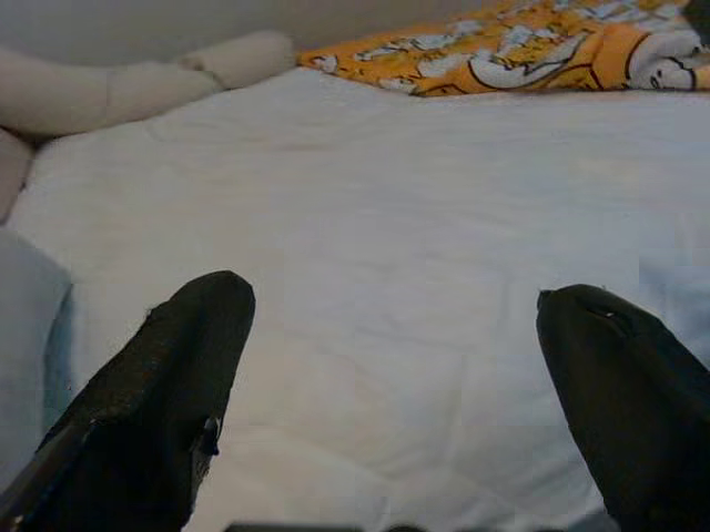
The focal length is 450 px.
The photo places the surface at x=243, y=324 at a depth of 9.9 centimeters.
The camera is separated from the surface at x=475, y=407 by 32.9 centimeters.
As far as I can tell, the surface at x=247, y=443 is 31.2 centimeters from the camera.
